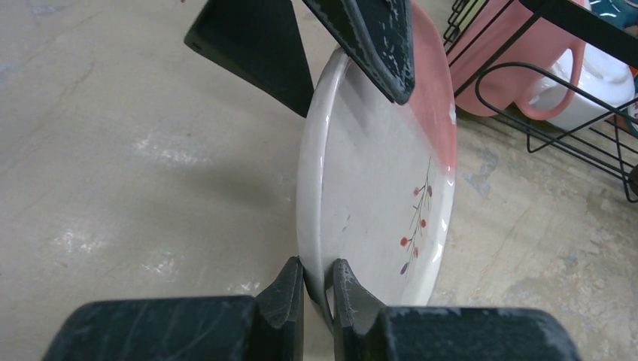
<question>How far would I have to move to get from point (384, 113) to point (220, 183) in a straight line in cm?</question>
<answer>14.4 cm</answer>
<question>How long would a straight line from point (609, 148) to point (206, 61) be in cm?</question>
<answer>45.8 cm</answer>
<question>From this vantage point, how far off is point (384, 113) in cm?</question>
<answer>18.5 cm</answer>
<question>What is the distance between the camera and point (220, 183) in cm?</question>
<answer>25.9 cm</answer>
